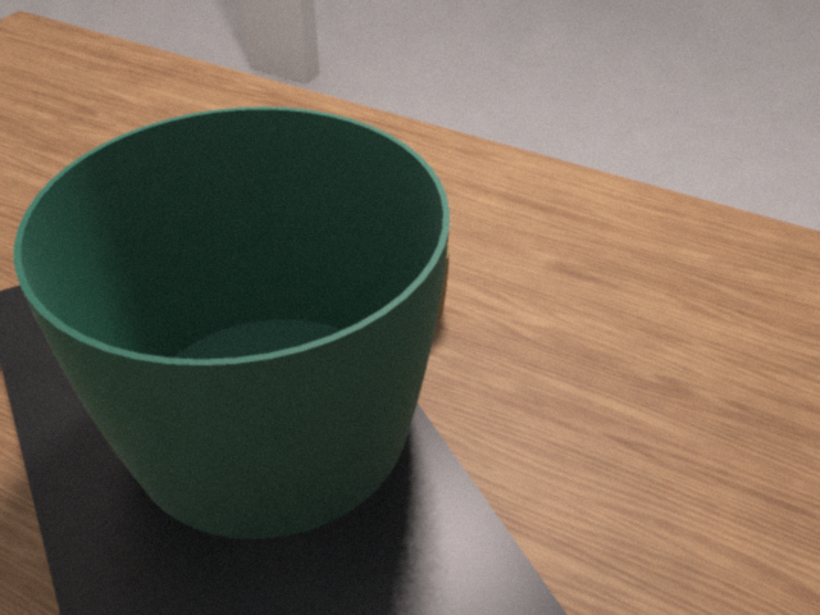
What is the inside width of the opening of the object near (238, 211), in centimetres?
About 20 cm
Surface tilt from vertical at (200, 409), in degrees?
About 4 degrees
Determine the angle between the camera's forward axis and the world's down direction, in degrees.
About 48 degrees
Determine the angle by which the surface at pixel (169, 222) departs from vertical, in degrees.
About 6 degrees
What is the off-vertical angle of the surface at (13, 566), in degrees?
About 90 degrees
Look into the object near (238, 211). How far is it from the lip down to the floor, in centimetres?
About 15 cm
